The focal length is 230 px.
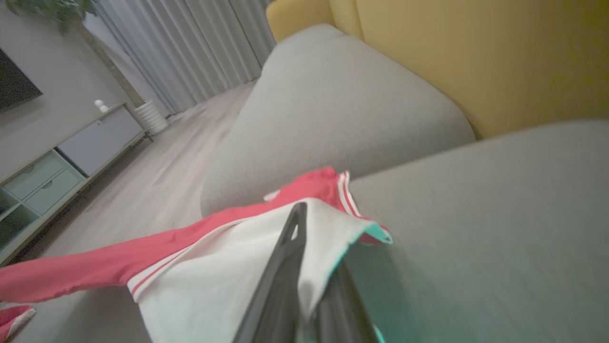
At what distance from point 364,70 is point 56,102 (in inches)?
116.53

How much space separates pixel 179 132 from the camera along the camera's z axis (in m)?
2.552

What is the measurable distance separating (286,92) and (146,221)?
1.090 metres

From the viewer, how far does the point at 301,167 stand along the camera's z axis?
1.395 feet

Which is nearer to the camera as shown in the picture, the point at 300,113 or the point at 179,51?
the point at 300,113

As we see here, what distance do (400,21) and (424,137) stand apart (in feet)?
1.429

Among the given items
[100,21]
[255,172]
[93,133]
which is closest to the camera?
[255,172]

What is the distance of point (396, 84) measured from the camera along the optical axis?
1.624 feet

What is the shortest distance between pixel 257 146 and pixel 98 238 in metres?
1.461

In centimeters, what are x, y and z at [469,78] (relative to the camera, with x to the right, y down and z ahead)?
(28.0, -19.1, 39.0)

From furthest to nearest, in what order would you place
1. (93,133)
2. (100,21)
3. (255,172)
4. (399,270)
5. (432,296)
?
(100,21) > (93,133) > (255,172) > (399,270) > (432,296)

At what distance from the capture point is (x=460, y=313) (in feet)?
0.464

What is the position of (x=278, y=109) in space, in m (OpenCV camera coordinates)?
(-0.069, -0.210, 0.607)

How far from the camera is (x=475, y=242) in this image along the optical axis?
172 mm

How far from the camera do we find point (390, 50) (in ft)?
2.530

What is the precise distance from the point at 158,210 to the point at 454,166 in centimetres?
145.4

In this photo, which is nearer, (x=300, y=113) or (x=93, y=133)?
(x=300, y=113)

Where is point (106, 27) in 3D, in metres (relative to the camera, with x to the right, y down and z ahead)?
(-2.545, -2.094, 2.855)

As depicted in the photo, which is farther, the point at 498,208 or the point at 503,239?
the point at 498,208

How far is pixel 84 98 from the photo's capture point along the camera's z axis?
2.352 m

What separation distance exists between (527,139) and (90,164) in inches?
105.93

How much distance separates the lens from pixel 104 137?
2132 mm

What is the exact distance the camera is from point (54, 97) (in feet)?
6.875
